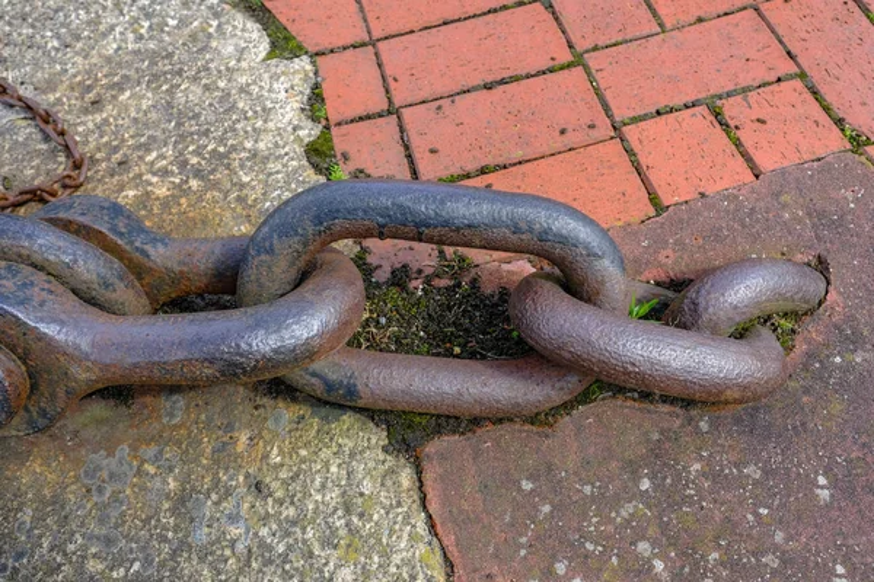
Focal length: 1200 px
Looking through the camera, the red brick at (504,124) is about 1.26 m away.
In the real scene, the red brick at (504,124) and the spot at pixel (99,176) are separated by 0.42 m, point to point.
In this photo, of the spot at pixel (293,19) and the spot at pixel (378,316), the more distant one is the spot at pixel (293,19).
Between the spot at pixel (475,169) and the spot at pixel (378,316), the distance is 0.20 m.
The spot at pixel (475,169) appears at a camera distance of 1.23 m.
